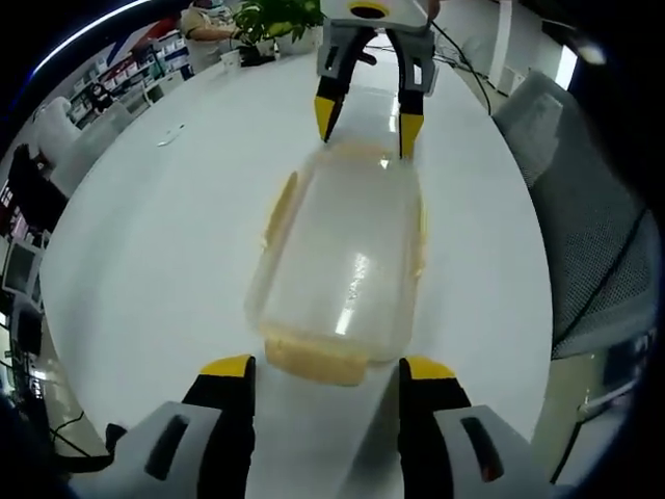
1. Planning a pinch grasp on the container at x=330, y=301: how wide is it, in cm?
11.9 cm.
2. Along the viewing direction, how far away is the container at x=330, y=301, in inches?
5.7 in.
